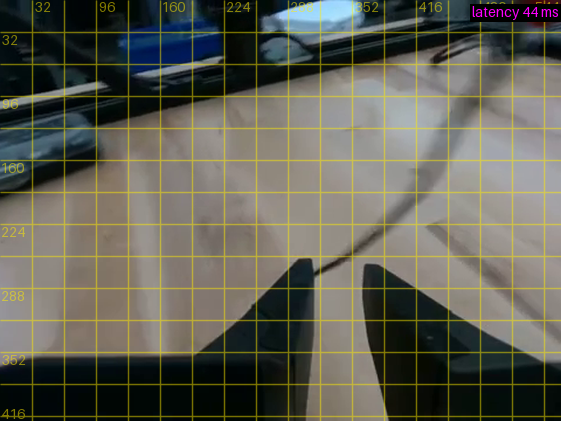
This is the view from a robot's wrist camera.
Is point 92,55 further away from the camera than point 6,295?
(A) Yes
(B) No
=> A
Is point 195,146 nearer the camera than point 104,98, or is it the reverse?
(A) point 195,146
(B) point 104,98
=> A
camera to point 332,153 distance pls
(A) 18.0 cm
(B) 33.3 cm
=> B
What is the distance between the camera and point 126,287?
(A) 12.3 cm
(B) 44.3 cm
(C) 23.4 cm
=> C
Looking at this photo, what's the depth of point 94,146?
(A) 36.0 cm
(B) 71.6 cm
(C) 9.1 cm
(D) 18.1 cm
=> A
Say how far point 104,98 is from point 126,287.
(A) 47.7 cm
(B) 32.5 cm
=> B
